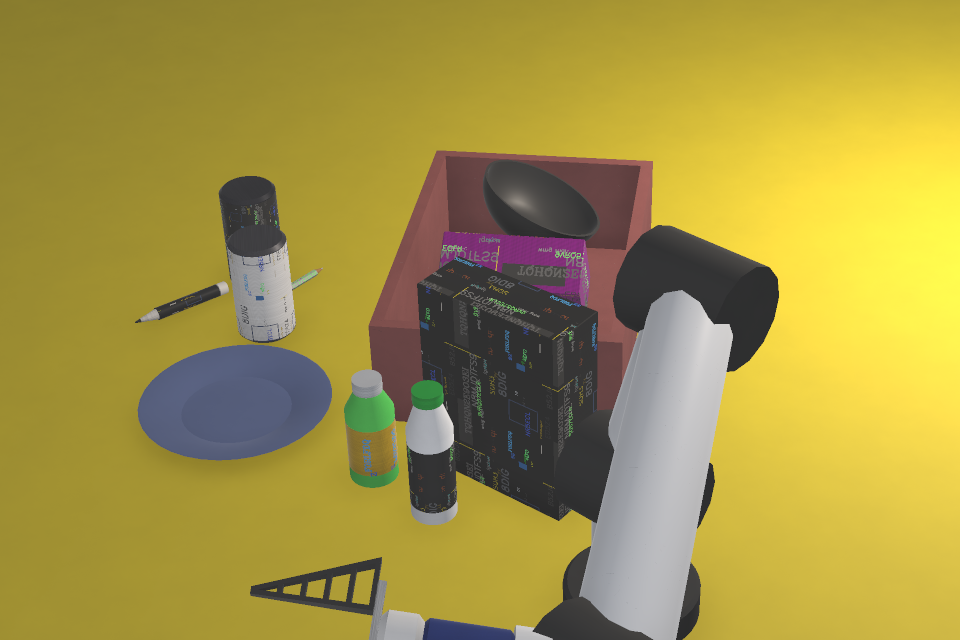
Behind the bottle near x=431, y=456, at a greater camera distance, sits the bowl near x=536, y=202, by 0.38m.
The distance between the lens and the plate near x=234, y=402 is 1.82m.
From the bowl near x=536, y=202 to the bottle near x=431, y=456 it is 0.47m.
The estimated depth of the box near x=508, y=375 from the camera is 1.60m.
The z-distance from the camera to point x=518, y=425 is 1.62m.
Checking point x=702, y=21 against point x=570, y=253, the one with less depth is point x=570, y=253.
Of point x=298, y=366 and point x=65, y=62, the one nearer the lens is point x=298, y=366.
